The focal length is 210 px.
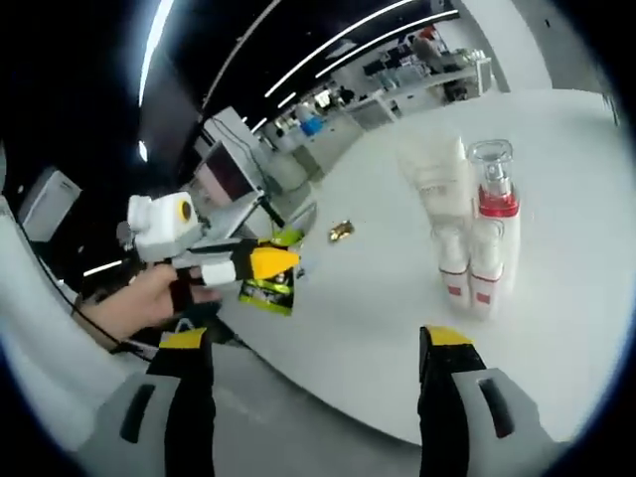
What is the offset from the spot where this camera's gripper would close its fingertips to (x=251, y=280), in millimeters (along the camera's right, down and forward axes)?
(-80, -10, 92)

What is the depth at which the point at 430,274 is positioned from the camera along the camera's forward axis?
0.841 feet

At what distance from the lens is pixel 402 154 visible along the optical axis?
1.958 feet

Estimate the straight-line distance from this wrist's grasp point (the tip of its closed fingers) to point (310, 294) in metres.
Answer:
0.26

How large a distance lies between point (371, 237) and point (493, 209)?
0.933 feet

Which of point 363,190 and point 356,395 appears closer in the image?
point 356,395

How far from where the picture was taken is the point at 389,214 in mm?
419

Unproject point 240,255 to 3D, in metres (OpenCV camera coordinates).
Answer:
(-0.073, 0.016, 0.200)

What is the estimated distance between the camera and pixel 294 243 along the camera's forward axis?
22.7 centimetres

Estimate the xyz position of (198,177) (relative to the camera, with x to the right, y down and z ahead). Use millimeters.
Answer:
(-537, -286, 836)

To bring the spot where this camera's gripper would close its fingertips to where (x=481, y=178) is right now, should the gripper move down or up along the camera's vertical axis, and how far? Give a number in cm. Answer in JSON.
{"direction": "up", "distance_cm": 10.1}

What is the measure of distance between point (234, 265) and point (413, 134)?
0.79m

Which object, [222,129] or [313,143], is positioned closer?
[313,143]

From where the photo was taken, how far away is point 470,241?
129 mm

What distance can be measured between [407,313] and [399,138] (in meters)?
0.73

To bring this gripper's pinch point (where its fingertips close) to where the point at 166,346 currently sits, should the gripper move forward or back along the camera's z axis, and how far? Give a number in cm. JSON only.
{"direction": "back", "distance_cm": 5.2}

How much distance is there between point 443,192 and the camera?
145 mm

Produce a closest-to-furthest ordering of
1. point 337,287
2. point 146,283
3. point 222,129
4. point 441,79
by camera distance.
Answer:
1. point 146,283
2. point 337,287
3. point 441,79
4. point 222,129

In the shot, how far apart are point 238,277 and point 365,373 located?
184 mm

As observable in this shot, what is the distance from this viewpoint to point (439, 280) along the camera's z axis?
9.46 inches

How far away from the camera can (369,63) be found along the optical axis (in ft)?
12.22

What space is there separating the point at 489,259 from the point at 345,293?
0.24 metres

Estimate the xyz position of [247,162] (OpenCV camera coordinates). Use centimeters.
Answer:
(-144.1, -165.7, 417.4)

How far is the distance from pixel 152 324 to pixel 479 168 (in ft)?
1.23

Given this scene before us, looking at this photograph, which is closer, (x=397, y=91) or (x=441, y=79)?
(x=441, y=79)

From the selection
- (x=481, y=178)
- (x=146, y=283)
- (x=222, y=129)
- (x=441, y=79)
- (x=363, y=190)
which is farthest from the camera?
(x=222, y=129)

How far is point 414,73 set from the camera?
2402mm
